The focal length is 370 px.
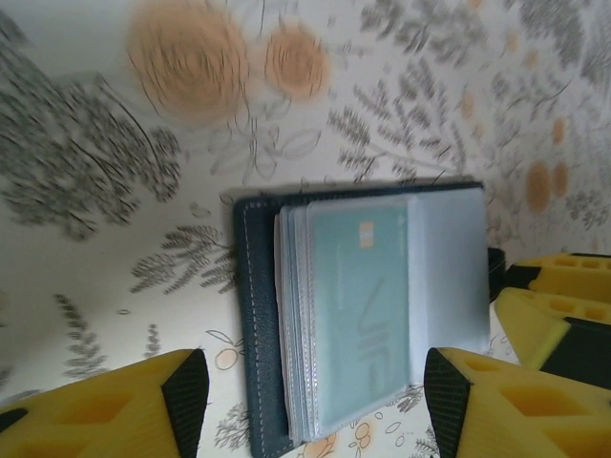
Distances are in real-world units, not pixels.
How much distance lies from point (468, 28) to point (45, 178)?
22.3cm

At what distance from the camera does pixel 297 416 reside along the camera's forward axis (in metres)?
0.142

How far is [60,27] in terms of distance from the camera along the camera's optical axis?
101 millimetres

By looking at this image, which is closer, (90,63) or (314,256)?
(90,63)

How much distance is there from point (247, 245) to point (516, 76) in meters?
0.227

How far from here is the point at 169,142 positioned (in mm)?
119

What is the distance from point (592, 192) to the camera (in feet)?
1.122

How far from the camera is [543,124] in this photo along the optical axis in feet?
0.905

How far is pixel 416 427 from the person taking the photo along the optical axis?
205 mm

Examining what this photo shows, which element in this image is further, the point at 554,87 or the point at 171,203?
the point at 554,87

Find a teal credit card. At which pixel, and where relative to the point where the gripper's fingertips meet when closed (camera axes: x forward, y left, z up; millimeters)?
(358, 305), offset (62, -19, 2)

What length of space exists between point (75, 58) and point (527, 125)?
10.71 inches

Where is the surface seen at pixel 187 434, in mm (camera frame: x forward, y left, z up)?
(81, 27, -45)

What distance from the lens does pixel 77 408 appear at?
0.221ft

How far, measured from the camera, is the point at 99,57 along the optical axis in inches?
4.20

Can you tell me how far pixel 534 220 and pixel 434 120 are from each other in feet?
0.449

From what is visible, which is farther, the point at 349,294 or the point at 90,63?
the point at 349,294

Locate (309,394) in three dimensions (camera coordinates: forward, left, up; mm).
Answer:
(144, 0, -64)
